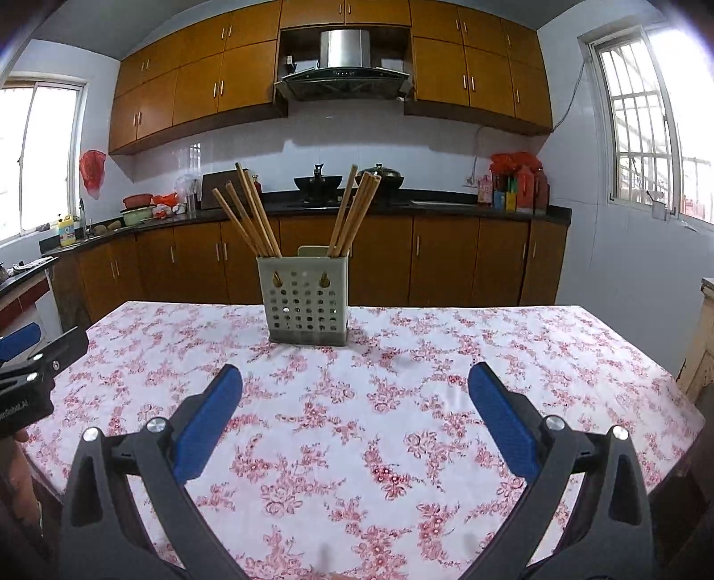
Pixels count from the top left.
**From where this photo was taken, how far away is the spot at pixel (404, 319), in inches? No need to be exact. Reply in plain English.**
From the lens, the spot at pixel (404, 319) is about 20 in away.

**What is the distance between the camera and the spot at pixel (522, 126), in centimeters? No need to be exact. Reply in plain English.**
The range from the camera to the spot at pixel (522, 126) is 157 cm.

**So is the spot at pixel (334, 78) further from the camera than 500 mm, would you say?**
Yep.

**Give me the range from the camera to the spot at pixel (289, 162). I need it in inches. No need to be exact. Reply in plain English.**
The depth of the spot at pixel (289, 162) is 74 in.

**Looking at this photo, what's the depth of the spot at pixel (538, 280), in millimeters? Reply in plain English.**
The spot at pixel (538, 280) is at a depth of 1618 mm.

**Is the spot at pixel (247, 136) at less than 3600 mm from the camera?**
Yep.

